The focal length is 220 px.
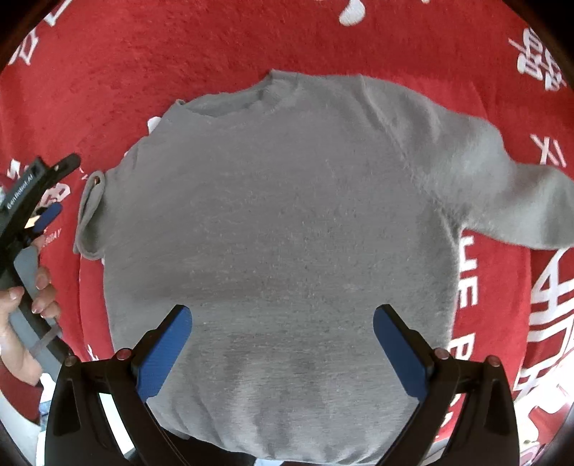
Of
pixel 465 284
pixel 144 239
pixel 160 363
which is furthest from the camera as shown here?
pixel 144 239

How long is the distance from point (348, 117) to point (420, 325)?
240mm

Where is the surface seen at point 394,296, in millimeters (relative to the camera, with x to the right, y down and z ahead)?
(104, 47, 183)

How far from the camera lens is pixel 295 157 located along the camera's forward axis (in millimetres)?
228

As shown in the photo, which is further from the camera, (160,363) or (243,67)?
(243,67)

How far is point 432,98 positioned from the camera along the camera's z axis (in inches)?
7.97

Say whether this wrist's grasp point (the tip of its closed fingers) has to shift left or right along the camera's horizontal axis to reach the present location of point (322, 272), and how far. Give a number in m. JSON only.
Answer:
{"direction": "right", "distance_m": 0.035}

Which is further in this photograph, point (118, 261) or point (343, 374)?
point (118, 261)

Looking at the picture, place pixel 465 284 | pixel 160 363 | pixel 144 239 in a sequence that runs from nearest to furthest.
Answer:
pixel 160 363 → pixel 465 284 → pixel 144 239

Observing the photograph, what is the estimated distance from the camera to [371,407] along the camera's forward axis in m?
0.17

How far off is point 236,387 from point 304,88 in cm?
35.3

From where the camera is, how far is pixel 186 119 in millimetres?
261

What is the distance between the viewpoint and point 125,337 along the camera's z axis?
210mm

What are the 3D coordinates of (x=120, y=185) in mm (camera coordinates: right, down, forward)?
(-259, -97, 272)

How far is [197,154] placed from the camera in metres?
0.26

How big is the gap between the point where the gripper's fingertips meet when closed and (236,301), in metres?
0.07

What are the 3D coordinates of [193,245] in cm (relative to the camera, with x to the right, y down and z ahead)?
(-8.6, -0.1, 20.1)

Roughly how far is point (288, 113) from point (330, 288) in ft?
0.69

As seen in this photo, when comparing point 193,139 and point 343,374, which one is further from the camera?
point 193,139

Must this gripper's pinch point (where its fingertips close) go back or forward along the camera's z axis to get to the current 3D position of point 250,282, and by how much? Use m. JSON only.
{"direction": "forward", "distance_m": 0.062}

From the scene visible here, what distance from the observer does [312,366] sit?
176mm

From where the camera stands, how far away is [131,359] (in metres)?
0.06

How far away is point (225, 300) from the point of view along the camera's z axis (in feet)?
0.61

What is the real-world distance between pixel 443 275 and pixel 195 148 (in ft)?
1.08

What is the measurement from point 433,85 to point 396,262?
0.903ft

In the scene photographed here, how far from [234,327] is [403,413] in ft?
0.68

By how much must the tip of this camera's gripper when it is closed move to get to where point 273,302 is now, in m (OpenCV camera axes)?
(-0.009, 0.013, 0.058)
